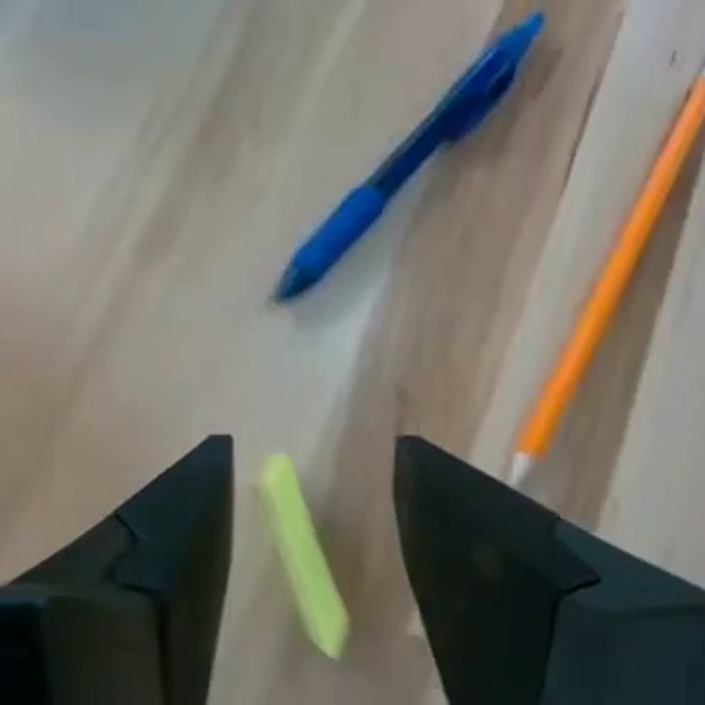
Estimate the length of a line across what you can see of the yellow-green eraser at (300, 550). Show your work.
Actual size ~ 5.6 cm
Edges: (267, 459), (338, 654)
Size in the image = sqrt((338 - 267)**2 + (654 - 459)**2) = 208 px
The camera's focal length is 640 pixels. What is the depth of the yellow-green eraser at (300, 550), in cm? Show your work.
Depth = focal length * actual size / size in the image = 640 * 5.6 / 208 = 17.2 cm
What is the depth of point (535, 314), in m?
0.205
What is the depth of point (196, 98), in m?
0.202
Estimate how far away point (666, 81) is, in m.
0.233
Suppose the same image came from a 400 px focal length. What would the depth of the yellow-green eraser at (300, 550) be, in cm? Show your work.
Depth = focal length * actual size / size in the image = 400 * 5.6 / 208 = 10.8 cm
